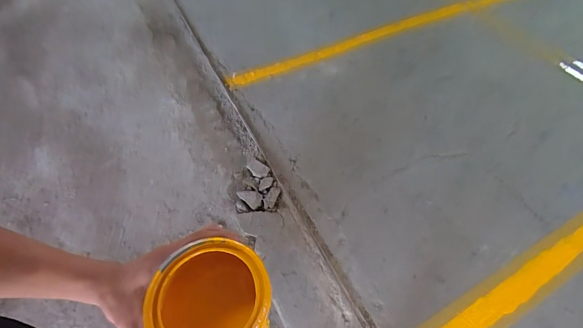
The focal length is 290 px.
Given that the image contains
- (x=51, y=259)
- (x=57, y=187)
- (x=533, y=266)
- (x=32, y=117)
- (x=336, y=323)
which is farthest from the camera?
(x=32, y=117)

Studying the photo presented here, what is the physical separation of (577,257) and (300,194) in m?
1.127

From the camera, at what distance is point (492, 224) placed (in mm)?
1226

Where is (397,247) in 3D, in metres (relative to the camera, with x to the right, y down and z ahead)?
(0.431, 0.339, 1.184)

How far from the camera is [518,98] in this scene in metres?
1.648

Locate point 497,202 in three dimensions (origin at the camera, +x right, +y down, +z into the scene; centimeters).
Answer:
(90.5, 17.0, 128.1)

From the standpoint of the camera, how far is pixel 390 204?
1.245 meters

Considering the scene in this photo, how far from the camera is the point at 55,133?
145.6 centimetres

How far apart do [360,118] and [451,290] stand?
3.086ft

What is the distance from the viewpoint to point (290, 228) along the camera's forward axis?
1.194 meters

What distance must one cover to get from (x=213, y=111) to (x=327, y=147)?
63.9cm

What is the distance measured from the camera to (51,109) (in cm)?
156.6

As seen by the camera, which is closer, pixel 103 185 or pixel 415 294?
pixel 415 294

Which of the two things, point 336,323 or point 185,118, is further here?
point 185,118

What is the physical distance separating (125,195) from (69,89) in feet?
2.594

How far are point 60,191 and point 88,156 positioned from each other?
0.193 meters

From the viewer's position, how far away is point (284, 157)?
1.488 meters

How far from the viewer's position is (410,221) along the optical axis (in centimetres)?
122.3

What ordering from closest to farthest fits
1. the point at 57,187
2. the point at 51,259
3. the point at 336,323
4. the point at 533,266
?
1. the point at 51,259
2. the point at 336,323
3. the point at 533,266
4. the point at 57,187

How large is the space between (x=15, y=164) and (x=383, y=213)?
67.26 inches

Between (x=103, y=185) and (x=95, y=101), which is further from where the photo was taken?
(x=95, y=101)

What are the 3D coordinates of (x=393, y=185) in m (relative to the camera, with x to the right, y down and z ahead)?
(0.453, 0.094, 1.289)

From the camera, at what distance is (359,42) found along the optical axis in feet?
6.331
